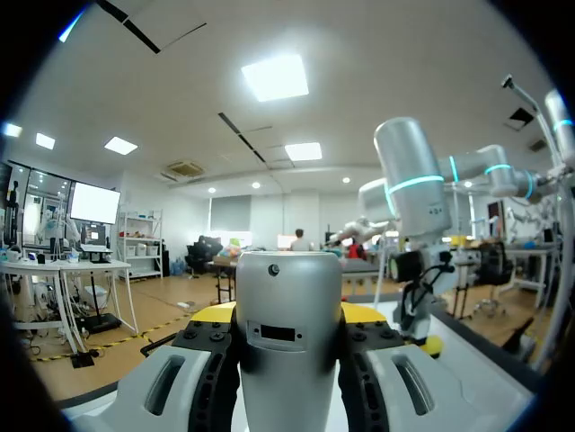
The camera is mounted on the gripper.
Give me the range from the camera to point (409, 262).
23.0 centimeters
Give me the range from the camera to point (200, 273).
496.6 centimeters
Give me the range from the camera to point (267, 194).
539.6 centimeters
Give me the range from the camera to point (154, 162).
313.5 centimeters
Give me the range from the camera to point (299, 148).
319.9 centimeters
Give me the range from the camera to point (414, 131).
22.6 centimeters
